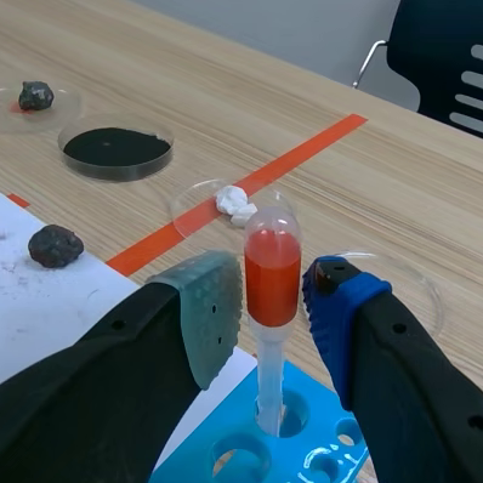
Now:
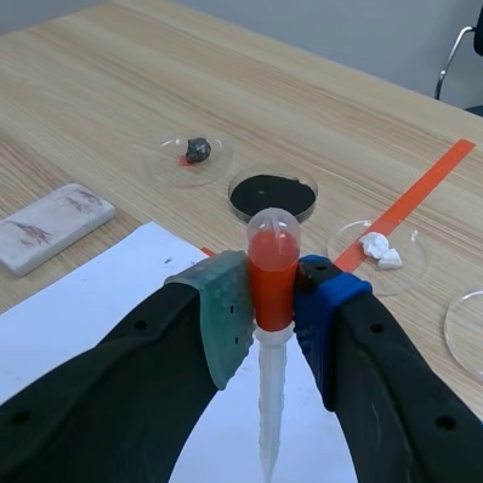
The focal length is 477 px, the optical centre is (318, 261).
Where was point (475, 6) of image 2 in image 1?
[387, 22]
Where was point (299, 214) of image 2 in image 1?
[146, 166]
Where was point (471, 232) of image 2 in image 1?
[350, 197]
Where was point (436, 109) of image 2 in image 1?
[329, 87]
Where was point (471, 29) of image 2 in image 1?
[384, 43]
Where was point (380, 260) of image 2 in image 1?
[234, 215]
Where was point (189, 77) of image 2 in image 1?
[55, 35]
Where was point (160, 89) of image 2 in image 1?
[14, 42]
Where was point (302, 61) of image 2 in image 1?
[191, 35]
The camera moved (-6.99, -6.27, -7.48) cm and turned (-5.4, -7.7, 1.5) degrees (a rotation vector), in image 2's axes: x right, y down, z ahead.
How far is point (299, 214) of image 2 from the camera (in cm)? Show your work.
Same point in image 1: (146, 166)
Lens distortion: small
Without the rotation = (146, 166) rotated by (5.4, 7.7, -1.5) degrees = (210, 127)
Shift in x = 210 - 299 = -89 px
Pixels from centre = 210 - 318 = -108 px
Depth = (focal length × move right - pixels from centre × move ahead) / shift = (477 × (-6.99) - (-108) × (-7.48)) / (-89) = (-3334.23 - 807.84) / (-89) = -4142.07 / (-89) = 46.5 cm
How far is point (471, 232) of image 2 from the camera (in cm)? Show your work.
Same point in image 1: (350, 197)
Lens distortion: small
Without the rotation = (350, 197) rotated by (5.4, 7.7, -1.5) degrees = (414, 147)
Shift in y = 147 - 232 = -85 px
Pixels from centre = 147 - 261 = -114 px
Depth = (focal length × move down - pixels from centre × move ahead) / shift = (477 × (-6.27) - (-114) × (-7.48)) / (-85) = (-2990.79 - 852.72) / (-85) = -3843.51 / (-85) = 45.2 cm
